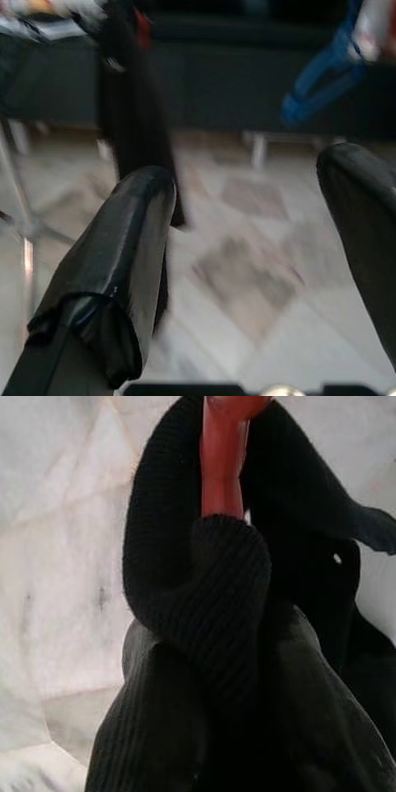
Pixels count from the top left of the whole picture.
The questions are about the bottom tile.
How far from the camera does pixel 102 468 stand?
0.70m

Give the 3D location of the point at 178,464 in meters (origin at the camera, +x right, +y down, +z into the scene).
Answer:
(-0.004, -0.026, 0.090)

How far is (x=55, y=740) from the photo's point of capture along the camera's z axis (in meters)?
0.85

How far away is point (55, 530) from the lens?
2.513 ft

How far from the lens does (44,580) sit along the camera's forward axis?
79.2 cm

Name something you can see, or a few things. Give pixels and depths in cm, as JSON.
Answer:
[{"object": "black knit garment", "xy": [250, 695], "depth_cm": 6.1}]

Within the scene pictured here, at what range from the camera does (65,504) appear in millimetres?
747

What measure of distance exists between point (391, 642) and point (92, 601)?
0.47 metres

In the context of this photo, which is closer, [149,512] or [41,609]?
[149,512]

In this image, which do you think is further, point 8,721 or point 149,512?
point 8,721

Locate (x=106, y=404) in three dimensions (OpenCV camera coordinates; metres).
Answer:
(-0.140, -0.289, 0.686)

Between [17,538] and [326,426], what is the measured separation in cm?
54.8

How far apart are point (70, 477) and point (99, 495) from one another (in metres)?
0.06

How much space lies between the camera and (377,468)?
0.59 metres

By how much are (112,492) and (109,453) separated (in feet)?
0.19

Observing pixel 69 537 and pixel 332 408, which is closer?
pixel 332 408

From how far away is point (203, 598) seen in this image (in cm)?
6.3

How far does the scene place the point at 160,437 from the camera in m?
0.10
